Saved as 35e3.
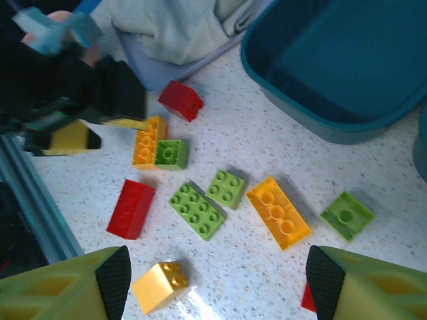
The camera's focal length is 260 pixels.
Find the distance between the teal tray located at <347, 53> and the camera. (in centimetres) roughly 28.2 centimeters
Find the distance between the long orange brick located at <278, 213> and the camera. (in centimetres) roughly 24.1 centimeters
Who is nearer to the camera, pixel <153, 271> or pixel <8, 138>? pixel <153, 271>
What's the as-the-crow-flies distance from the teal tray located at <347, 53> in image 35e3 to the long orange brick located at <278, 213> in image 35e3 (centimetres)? roughly 19.2 centimeters
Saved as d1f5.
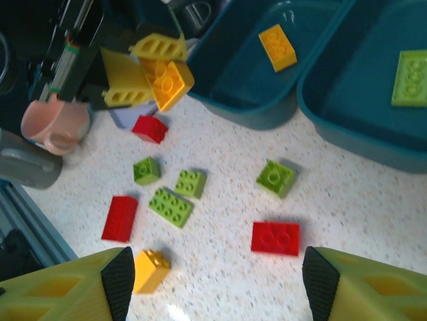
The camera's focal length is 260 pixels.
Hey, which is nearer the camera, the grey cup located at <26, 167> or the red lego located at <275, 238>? the red lego
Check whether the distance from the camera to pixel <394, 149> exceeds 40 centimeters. no
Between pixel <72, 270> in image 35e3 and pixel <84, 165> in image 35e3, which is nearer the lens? pixel <72, 270> in image 35e3
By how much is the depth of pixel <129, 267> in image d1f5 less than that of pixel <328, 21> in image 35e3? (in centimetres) 21.3 centimeters
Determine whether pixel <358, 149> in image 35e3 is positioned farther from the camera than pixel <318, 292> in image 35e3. yes
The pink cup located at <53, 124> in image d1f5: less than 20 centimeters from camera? no
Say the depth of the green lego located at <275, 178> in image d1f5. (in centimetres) roughly 29.1 centimeters
